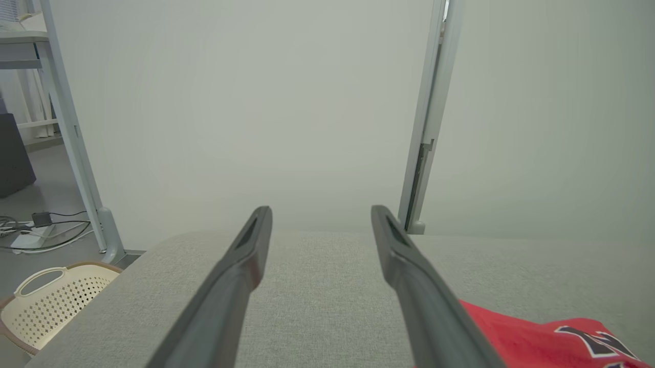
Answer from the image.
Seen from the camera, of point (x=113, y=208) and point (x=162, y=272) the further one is point (x=113, y=208).
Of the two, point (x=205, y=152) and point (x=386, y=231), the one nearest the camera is point (x=386, y=231).
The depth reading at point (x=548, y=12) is 58.5 cm.
